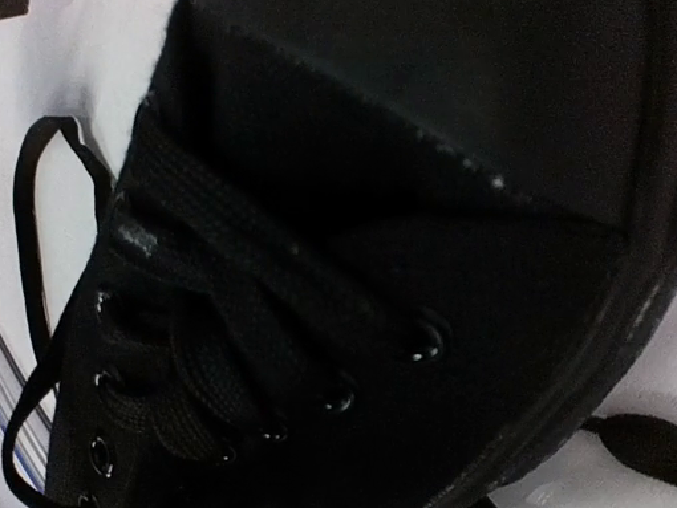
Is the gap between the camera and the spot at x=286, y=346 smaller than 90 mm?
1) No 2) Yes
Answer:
2
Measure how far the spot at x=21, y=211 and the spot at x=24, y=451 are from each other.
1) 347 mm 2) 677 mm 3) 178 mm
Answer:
3
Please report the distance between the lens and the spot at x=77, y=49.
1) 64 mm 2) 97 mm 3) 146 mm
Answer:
3
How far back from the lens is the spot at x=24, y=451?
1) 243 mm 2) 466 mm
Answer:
1
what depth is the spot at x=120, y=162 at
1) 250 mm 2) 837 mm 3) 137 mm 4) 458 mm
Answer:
3
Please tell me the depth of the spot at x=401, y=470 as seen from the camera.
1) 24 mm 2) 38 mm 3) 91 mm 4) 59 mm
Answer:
4
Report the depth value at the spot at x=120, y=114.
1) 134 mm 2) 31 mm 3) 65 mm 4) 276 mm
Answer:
1
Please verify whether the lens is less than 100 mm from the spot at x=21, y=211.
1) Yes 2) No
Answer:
2
